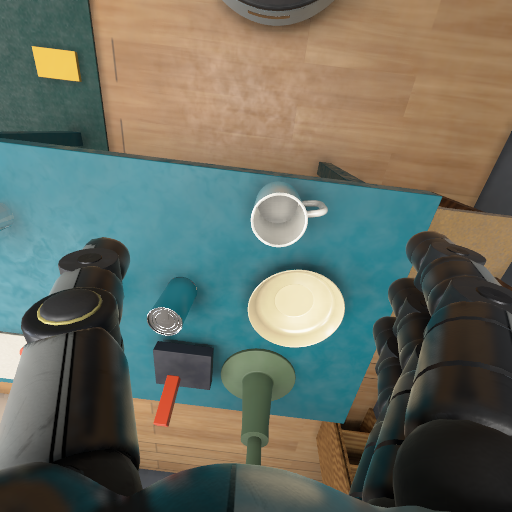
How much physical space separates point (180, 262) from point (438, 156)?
1.212 m

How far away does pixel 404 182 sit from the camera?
118.6 centimetres

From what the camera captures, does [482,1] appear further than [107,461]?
Yes

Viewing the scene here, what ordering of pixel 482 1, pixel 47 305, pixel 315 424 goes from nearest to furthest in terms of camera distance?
pixel 47 305
pixel 482 1
pixel 315 424

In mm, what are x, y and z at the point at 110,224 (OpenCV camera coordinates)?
(-294, -64, 520)

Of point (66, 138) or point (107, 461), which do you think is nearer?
point (107, 461)

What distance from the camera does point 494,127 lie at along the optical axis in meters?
1.071

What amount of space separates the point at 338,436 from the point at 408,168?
166.7cm

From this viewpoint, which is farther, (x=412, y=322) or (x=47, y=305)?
(x=412, y=322)

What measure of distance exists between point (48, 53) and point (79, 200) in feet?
3.211

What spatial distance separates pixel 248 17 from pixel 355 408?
2330 millimetres

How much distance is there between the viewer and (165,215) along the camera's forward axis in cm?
50.5

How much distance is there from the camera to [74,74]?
1.039 m

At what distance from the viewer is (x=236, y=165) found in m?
1.192

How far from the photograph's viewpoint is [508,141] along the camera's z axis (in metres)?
1.082

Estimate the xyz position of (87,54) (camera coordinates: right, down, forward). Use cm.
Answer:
(-66.8, -79.9, 102.1)

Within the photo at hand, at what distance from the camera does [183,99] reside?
3.565 ft

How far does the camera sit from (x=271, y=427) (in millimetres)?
2061

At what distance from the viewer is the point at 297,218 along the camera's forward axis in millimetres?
451

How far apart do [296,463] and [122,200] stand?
2.700 metres

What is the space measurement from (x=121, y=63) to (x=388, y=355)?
54.10 inches

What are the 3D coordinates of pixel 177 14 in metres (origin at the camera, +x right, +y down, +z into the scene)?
(-0.294, -0.906, 0.965)

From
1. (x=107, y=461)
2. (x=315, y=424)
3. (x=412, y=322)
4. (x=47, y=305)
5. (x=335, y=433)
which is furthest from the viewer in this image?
(x=315, y=424)
